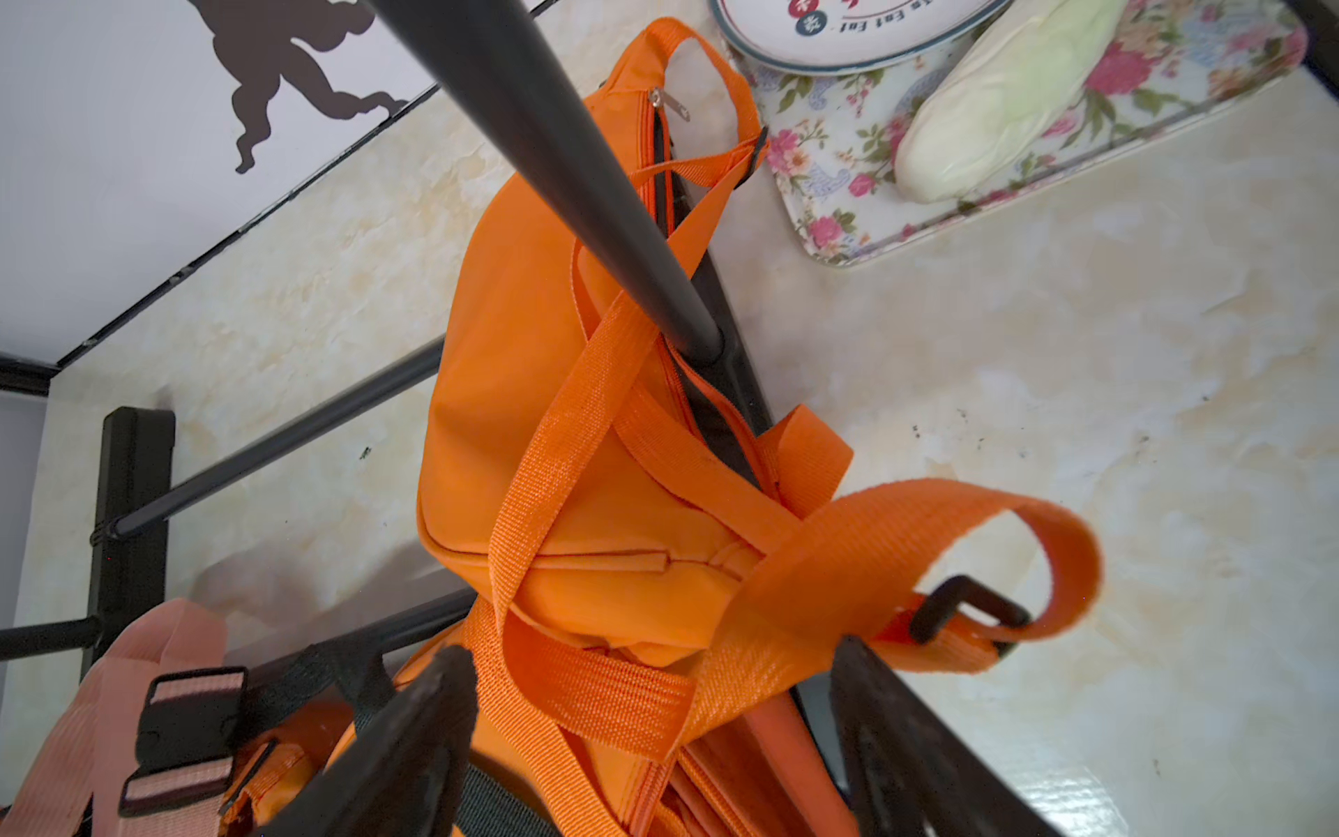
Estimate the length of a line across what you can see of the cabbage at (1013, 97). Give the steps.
Real size: about 5.3 cm
Edge pixels: (966, 54), (1047, 127)
Size in pixels = sqrt((1047 - 966)^2 + (127 - 54)^2) = 109 px
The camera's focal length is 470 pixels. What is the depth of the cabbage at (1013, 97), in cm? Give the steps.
Distance from the camera = focal length * real size / size in pixels = 470 * 5.3 / 109 = 22.9 cm
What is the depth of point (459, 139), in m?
0.42
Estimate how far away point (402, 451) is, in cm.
36.4
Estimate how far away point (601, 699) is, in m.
0.17
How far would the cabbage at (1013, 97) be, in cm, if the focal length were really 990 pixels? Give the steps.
Distance from the camera = focal length * real size / size in pixels = 990 * 5.3 / 109 = 48.1 cm
